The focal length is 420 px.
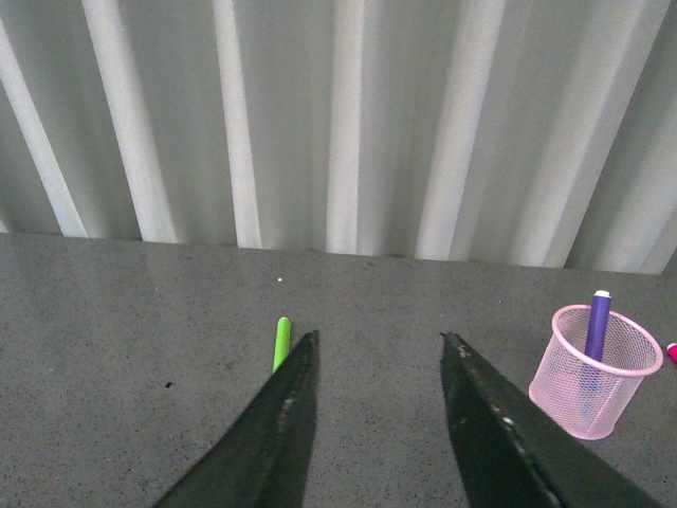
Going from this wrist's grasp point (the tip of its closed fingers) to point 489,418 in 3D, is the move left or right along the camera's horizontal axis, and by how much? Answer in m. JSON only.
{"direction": "right", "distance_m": 0.017}

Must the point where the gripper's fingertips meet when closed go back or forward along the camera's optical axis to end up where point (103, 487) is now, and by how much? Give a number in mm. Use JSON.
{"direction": "forward", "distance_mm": 239}

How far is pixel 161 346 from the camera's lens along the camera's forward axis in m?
0.486

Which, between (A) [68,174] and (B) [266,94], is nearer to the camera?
(B) [266,94]

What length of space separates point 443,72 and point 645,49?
0.771ft

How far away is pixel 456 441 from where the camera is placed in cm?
8.8

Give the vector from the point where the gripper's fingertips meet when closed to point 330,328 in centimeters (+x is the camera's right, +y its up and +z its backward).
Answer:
(-1.9, -6.3, -42.4)

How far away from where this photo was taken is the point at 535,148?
0.611 m

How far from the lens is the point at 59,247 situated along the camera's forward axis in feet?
2.202

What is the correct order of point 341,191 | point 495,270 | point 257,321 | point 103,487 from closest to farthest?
point 103,487 → point 257,321 → point 341,191 → point 495,270

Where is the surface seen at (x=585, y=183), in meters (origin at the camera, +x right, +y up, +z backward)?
(0.354, 0.110, -0.601)

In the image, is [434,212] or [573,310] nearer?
[573,310]

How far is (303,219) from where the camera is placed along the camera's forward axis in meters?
0.688

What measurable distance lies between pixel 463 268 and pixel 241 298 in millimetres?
344

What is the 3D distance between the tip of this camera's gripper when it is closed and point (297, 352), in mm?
22

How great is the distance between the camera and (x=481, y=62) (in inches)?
19.85

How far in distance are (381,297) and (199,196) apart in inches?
13.20

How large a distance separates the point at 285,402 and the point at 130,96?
597mm

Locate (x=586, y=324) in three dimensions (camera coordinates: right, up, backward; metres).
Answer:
(0.251, -0.065, -0.424)

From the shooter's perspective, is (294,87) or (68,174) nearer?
(294,87)

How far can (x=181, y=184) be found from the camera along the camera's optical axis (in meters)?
0.650

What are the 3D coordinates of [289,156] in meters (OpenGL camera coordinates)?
(-0.072, 0.152, -0.618)

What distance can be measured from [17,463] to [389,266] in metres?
0.495

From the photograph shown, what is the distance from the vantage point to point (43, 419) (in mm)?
394

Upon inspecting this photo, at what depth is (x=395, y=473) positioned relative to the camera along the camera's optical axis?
0.363 metres

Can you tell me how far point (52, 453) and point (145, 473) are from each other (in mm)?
89

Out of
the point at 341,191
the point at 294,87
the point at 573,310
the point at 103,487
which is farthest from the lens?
the point at 341,191
